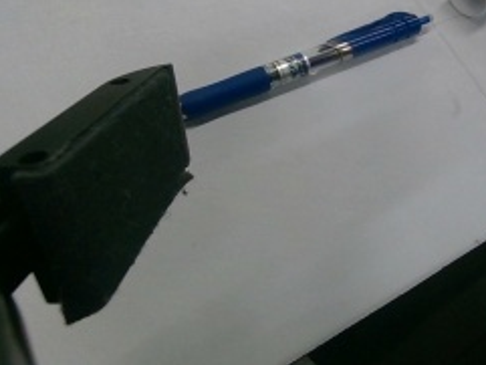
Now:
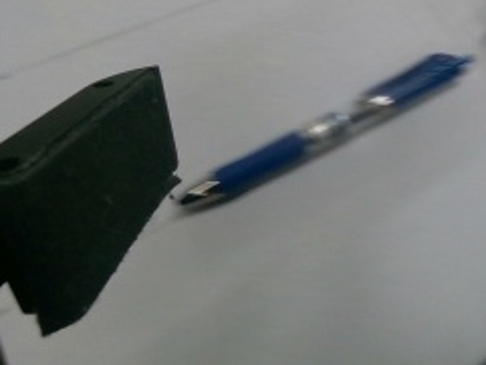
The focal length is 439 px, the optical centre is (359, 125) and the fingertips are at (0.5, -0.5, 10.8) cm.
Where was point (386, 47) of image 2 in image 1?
[351, 3]
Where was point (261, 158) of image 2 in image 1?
[227, 86]
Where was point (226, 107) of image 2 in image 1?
[199, 44]
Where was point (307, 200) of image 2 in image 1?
[268, 130]
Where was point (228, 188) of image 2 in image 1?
[195, 114]
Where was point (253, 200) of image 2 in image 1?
[217, 126]
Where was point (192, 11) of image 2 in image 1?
out of view
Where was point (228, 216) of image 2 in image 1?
[195, 137]
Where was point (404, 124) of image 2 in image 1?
[363, 71]
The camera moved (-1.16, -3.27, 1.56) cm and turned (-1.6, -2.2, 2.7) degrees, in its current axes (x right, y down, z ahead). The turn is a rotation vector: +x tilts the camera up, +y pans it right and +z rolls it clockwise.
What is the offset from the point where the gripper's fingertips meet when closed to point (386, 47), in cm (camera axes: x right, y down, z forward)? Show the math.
In image 1: (351, 3)
Lens distortion: small
With the camera's turn undone = (351, 3) rotated by (1.6, 2.2, -2.7) degrees = (362, -10)
Disparity in y = -10 - 47 = -57 px
Pixels from centre = -10 - 125 = -135 px
Depth = (focal length · move down - pixels from centre · move ahead) / disparity = (439 · (-3.27) - (-135) · 1.56) / (-57) = (-1435.53 - (-210.6)) / (-57) = -1224.93 / (-57) = 21.5 cm
Right of the camera = (x - centre x) · depth / focal length = (386 - 359) · 21.5 / 439 = 1.3 cm
Down from the camera = (y - centre y) · depth / focal length = (47 - 125) · 21.5 / 439 = -3.8 cm
From the fingertips = (right, down, depth) - fingertips = (1.3, -3.8, 21.5) - (0.5, -0.5, 10.8) = (0.8, -3.3, 10.7) cm
Between the fingers? no
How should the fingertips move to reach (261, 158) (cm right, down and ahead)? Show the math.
In image 1: (227, 86)
Lens distortion: small
With the camera's turn undone = (227, 86) rotated by (1.6, 2.2, -2.7) degrees = (243, 80)
Disparity in y = 80 - 158 = -78 px
Pixels from centre = 80 - 125 = -45 px
Depth = (focal length · move down - pixels from centre · move ahead) / disparity = (439 · (-3.27) - (-45) · 1.56) / (-78) = (-1435.53 - (-70.2)) / (-78) = -1365.33 / (-78) = 17.5 cm
Right of the camera = (x - centre x) · depth / focal length = (261 - 359) · 17.5 / 439 = -3.9 cm
Down from the camera = (y - centre y) · depth / focal length = (158 - 125) · 17.5 / 439 = 1.3 cm
From the fingertips = (right, down, depth) - fingertips = (-3.9, 1.3, 17.5) - (0.5, -0.5, 10.8) = (-4.4, 1.8, 6.7) cm
Between the fingers? no
